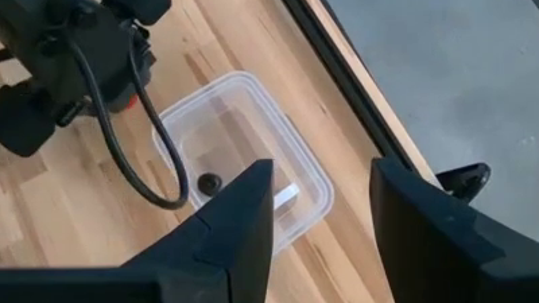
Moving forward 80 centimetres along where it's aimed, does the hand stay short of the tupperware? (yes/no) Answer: no
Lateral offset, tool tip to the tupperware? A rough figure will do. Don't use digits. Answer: left by six centimetres
